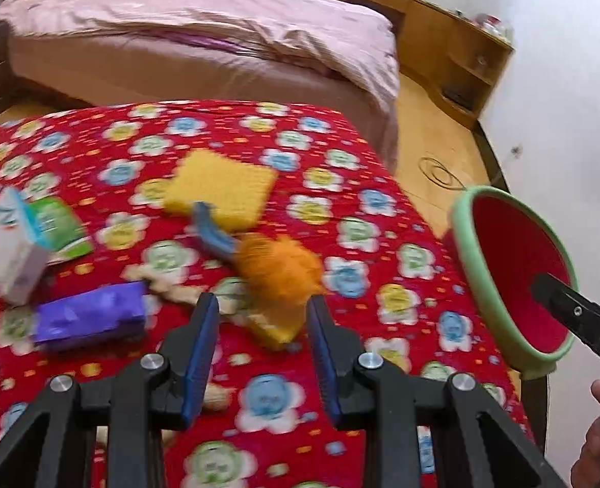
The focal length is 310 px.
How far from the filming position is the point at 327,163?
13.18 inches

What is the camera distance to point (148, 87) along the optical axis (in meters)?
0.873

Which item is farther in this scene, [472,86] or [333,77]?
[472,86]

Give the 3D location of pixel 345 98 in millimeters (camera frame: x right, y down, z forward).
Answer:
(133, -392, 787)

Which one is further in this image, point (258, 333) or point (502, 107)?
point (502, 107)

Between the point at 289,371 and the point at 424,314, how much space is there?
12.1 centimetres

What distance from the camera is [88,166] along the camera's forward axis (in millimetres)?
246

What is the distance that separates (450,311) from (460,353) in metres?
0.039

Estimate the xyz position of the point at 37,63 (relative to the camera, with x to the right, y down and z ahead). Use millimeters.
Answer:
(-1192, -819, 873)

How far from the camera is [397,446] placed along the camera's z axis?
5.3 cm

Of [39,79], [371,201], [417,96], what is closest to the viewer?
[371,201]

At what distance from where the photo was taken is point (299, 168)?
12.47 inches

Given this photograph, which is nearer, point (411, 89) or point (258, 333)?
point (258, 333)

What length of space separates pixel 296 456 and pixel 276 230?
0.171 m

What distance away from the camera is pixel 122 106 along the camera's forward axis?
31.5 cm

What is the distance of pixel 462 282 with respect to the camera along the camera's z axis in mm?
266

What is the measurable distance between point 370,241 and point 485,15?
11.132 feet

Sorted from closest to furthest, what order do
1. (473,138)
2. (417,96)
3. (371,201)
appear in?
(371,201) → (473,138) → (417,96)

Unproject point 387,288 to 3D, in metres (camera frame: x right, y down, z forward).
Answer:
(0.071, 0.036, 0.245)

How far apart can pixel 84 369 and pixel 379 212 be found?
0.917 ft

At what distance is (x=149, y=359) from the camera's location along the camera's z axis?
7.3cm

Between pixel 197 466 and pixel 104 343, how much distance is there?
0.094m

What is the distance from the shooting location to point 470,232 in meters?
0.281
